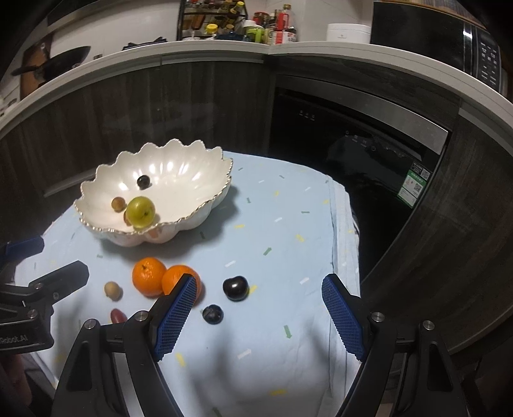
From the image, the width of the small dark round fruit at (236, 287) is estimated at 1 inch.
When the small dark round fruit at (236, 287) and the dark cherry at (143, 181) are compared by distance to the camera, the closer is the small dark round fruit.
The small dark round fruit at (236, 287) and the dark cherry at (143, 181) are 11 inches apart.
